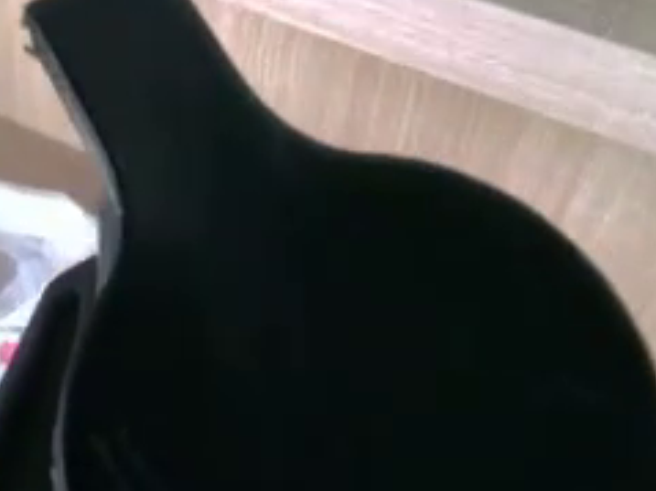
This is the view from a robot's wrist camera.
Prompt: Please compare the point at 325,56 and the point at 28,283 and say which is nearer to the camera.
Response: The point at 28,283.

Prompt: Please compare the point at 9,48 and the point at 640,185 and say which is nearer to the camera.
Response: The point at 640,185.

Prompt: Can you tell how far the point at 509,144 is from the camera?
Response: About 18.2 inches.

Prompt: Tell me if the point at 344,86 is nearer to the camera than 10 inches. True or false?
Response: False.

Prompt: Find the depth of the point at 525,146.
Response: About 18.1 inches.

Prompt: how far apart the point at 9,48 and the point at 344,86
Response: About 10.3 inches.

